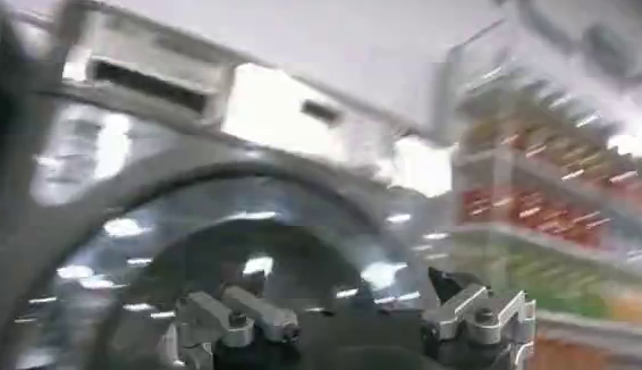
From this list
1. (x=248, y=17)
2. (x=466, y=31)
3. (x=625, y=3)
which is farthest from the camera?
(x=625, y=3)

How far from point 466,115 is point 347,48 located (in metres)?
0.680

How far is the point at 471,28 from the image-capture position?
2.130m

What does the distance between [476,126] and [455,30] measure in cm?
62.5

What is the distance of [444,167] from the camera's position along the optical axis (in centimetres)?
71.3

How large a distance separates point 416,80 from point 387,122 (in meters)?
1.331

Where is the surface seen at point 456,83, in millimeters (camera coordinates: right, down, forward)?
(672, -502, 1838)

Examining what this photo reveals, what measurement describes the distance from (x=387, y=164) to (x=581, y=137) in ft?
6.145

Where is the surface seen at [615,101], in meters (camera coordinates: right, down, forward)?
(2.212, -0.626, 2.728)

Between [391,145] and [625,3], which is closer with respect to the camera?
[391,145]

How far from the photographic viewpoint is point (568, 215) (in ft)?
6.356

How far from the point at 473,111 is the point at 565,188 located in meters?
0.602

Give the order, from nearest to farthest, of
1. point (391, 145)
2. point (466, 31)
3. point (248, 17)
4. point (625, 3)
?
point (391, 145) → point (248, 17) → point (466, 31) → point (625, 3)

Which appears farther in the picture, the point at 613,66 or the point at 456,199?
the point at 613,66

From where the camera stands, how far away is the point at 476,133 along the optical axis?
5.929ft

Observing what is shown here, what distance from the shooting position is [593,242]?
1999mm

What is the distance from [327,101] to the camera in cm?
59.8

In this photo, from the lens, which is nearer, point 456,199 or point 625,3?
point 456,199

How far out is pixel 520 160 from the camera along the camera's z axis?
5.357ft

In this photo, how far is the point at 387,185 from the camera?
633 mm

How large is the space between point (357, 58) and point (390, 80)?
19.5cm

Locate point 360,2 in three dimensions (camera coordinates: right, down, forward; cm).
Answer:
(18.7, -86.3, 177.7)

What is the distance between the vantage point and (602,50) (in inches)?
108.11
